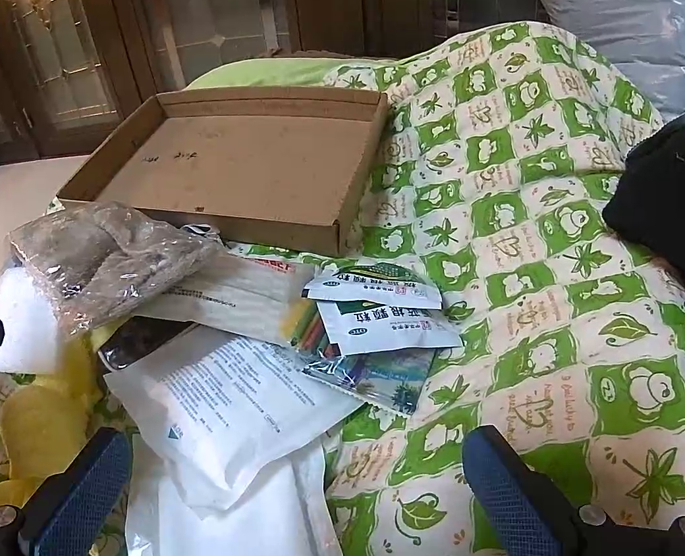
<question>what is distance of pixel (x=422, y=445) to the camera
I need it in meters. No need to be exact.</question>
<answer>About 0.19 meters</answer>
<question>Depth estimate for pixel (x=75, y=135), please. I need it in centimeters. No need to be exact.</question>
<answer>About 138 centimeters</answer>
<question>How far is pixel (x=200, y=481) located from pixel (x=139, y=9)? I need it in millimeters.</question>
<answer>About 1375 millimeters</answer>
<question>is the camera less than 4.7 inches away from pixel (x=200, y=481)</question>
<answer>No</answer>
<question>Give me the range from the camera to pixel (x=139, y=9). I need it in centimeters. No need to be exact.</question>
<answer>About 98 centimeters</answer>
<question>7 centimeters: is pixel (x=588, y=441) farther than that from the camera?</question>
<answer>Yes</answer>
